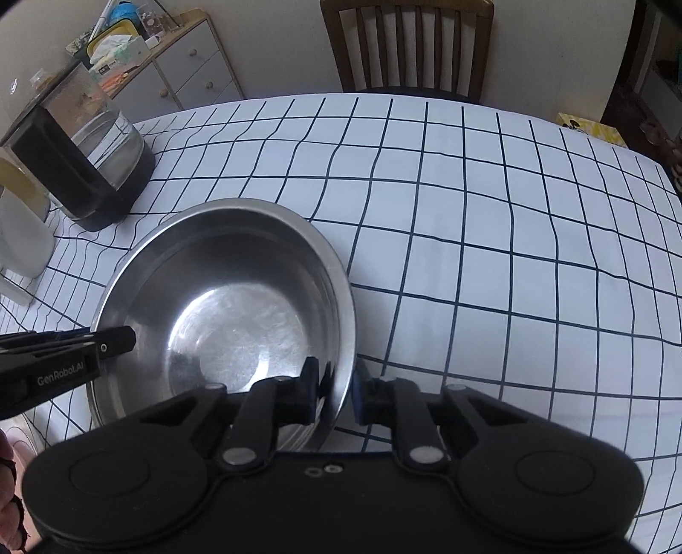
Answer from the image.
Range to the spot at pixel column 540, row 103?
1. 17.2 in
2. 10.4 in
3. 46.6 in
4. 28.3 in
4
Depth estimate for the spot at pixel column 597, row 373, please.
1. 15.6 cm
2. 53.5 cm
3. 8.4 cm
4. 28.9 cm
1
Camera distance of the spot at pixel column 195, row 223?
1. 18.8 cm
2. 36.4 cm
1
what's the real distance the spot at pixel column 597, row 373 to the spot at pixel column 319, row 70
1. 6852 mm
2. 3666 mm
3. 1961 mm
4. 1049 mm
4
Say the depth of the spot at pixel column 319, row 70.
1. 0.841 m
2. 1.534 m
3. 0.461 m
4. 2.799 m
1
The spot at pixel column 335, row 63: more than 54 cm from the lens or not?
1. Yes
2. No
1
